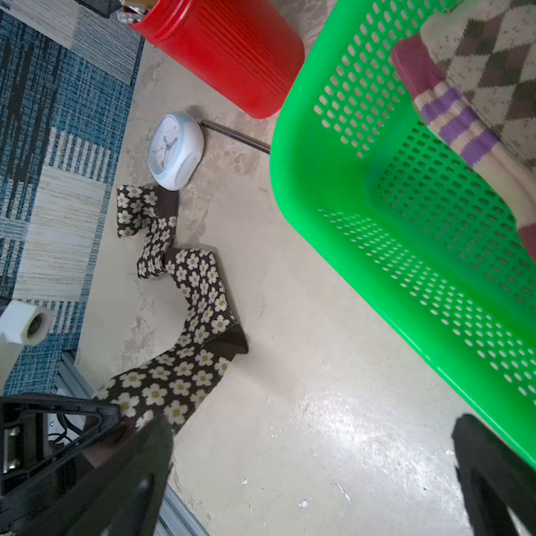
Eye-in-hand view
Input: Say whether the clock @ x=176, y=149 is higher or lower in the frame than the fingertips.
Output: Higher
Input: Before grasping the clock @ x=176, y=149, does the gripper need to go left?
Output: Yes
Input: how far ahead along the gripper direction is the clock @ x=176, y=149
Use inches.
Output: Around 15.5 inches
